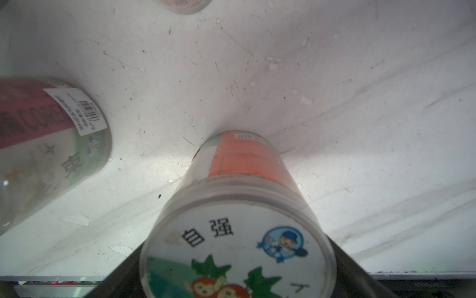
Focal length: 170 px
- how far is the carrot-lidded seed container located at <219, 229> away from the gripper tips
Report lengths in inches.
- 1.7 in
